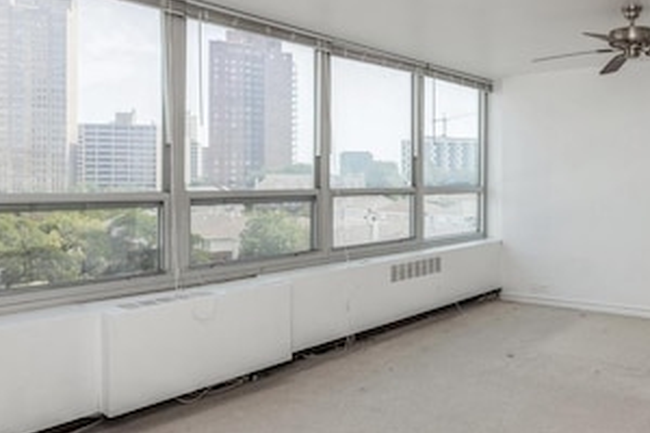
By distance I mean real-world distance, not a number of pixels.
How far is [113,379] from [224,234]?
1.25 meters

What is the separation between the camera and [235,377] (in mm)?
4084

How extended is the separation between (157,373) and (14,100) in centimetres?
158

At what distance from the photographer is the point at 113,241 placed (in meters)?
3.98

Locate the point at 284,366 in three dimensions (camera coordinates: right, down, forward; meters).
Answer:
(-0.23, 1.04, 4.51)

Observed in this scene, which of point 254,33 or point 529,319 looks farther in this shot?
point 529,319

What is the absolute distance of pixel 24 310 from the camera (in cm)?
358

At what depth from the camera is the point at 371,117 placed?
5469mm

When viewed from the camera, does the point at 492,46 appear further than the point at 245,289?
Yes

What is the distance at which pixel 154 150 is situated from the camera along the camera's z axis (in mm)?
4113

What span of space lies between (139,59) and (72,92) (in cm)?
46

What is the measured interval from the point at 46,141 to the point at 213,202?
41.5 inches

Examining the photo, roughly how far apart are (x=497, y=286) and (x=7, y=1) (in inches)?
189

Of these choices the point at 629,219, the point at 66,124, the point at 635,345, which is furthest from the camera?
the point at 629,219

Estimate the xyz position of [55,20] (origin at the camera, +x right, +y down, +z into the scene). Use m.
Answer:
(-1.38, -1.06, 3.67)

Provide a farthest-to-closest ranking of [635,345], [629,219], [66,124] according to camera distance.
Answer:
[629,219] → [635,345] → [66,124]

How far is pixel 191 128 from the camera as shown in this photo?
422 centimetres

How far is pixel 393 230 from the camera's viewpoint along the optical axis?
575cm

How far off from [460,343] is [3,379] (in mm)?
2959

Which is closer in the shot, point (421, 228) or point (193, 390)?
point (193, 390)

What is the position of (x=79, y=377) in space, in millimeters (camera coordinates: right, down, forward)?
(-1160, 795, 3465)

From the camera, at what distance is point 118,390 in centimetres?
352

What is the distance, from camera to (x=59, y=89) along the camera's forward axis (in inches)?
145
